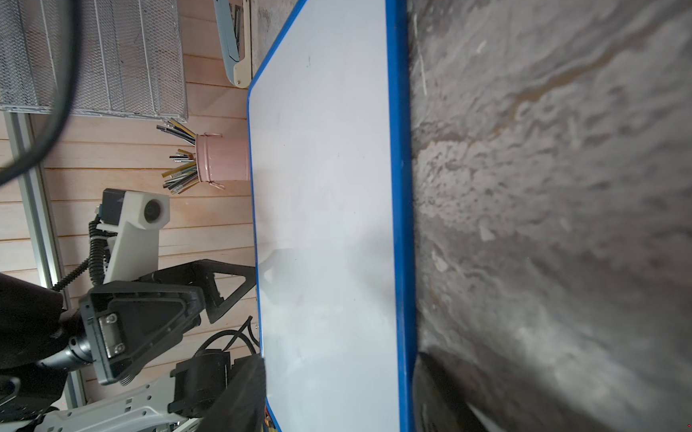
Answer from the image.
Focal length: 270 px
Tell me: the surface at <521, 143> or the surface at <333, 276>, which is nearer the camera? Answer in JSON.
Answer: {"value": "surface at <521, 143>"}
What's the range from the camera to the surface at <432, 89>? Use cm. A rough figure will do. Answer in JSON.
Answer: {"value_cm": 8}
Which is farther away in this picture, the surface at <452, 310> or the surface at <188, 412>? Answer in JSON.
Answer: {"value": "surface at <188, 412>"}
